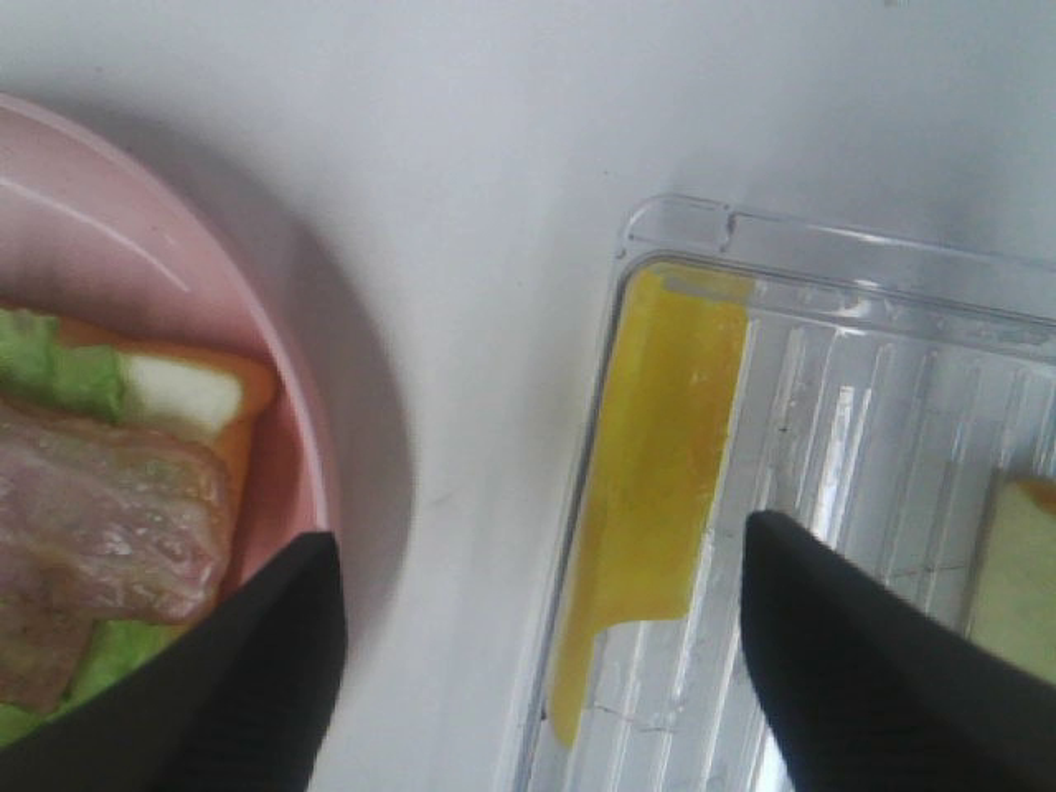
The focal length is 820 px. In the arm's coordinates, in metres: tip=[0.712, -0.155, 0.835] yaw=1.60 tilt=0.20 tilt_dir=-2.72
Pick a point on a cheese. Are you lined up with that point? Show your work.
Cheese: at (655, 462)
Going straight down, the gripper lands at: (548, 421)
Offset right in the picture ≈ 0.027 m
Offset up in the picture ≈ -0.007 m
Picture right, in the arm's axes = (cos(yaw), sin(yaw)) = (cos(1.60), sin(1.60)) = (-0.029, 1.000)
Picture up, in the arm's axes = (-sin(yaw), cos(yaw)) = (-1.000, -0.029)
Move = offset right · picture right + offset up · picture up = 0.027 · (-0.029, 1.000) + (-0.007) · (-1.000, -0.029) = (0.006, 0.027) m
New position = tip + move = (0.712, -0.155) + (0.006, 0.027) = (0.718, -0.128) m
Length of the move = √(0.006² + 0.027²) = 0.028 m
Lined up (within 0.02 m)? 0.028 ≥ 0.02, so no
